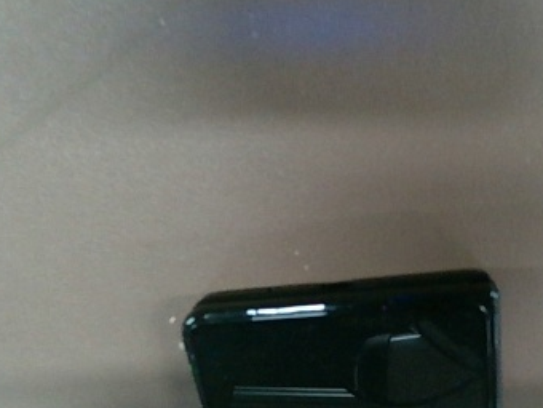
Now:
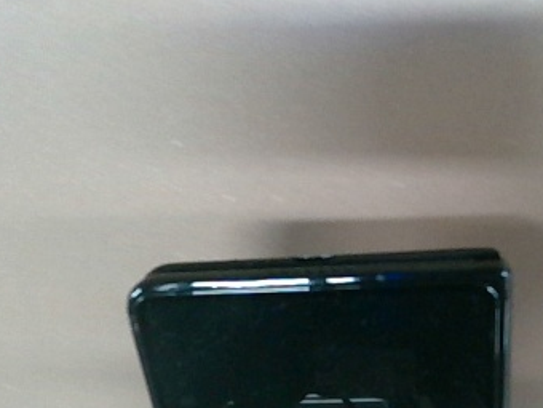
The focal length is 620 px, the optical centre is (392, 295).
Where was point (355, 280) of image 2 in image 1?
moved
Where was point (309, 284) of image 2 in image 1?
moved
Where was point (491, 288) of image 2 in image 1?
moved
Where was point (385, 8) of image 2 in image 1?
out of view
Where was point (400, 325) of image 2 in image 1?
moved
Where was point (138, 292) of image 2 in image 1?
moved
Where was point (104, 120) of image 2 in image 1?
out of view
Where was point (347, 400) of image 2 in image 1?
moved
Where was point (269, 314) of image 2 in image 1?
moved
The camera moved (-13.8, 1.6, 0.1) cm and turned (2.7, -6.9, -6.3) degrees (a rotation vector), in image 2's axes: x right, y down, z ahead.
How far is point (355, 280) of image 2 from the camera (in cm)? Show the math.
Match in image 1: it moved, so can't triangulate
Estimated depth ~ 11.5 cm
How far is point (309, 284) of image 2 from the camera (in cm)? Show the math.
Match in image 1: it moved, so can't triangulate
Estimated depth ~ 11.5 cm
